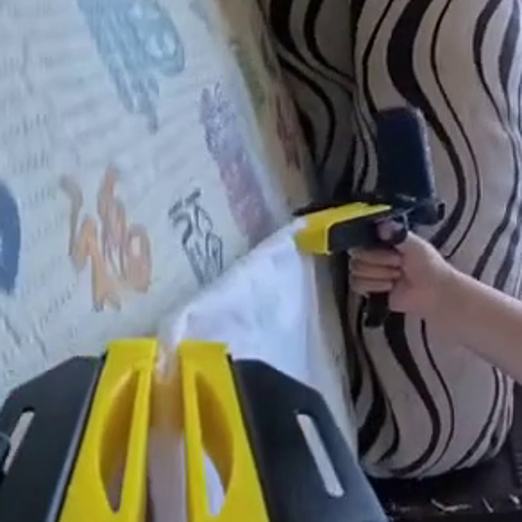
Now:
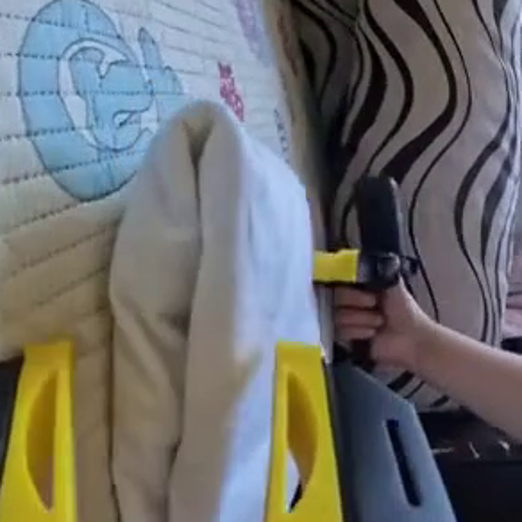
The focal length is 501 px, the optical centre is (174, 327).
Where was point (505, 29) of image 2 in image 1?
[512, 90]
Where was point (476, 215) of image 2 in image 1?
hidden
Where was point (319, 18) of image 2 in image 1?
[313, 82]
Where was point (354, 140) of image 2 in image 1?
hidden
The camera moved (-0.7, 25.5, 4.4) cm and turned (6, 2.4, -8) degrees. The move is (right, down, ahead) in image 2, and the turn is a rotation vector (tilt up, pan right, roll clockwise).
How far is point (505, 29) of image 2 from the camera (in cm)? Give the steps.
Match in image 1: (512, 90)
Lens distortion: too large to triangulate
Depth by eye ≈ 60.2 cm
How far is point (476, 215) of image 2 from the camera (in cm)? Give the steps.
Match in image 1: hidden, so can't triangulate
Depth by eye ≈ 64.4 cm
